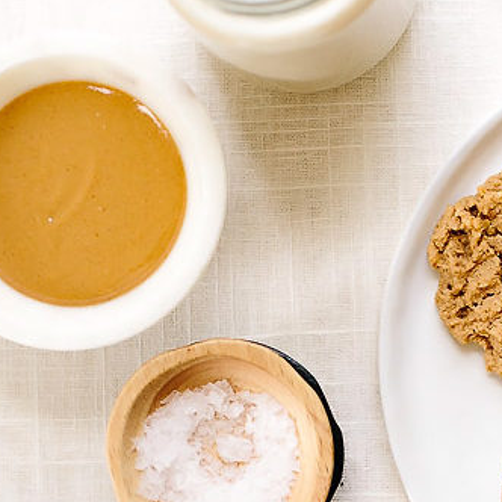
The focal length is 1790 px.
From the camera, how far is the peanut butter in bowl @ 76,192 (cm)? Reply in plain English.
Looking through the camera, the peanut butter in bowl @ 76,192 is about 55.3 cm away.
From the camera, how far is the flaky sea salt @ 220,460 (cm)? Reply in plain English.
Looking through the camera, the flaky sea salt @ 220,460 is about 57.4 cm away.
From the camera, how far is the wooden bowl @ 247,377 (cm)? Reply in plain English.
Looking through the camera, the wooden bowl @ 247,377 is about 57.4 cm away.
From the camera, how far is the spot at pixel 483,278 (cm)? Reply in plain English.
Looking through the camera, the spot at pixel 483,278 is about 57.7 cm away.
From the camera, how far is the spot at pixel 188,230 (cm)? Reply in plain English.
Looking through the camera, the spot at pixel 188,230 is about 55.1 cm away.
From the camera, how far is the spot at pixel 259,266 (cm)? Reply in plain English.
Looking through the camera, the spot at pixel 259,266 is about 59.4 cm away.
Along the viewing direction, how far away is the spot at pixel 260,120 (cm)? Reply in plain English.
From the lens, the spot at pixel 260,120 is about 59.2 cm away.
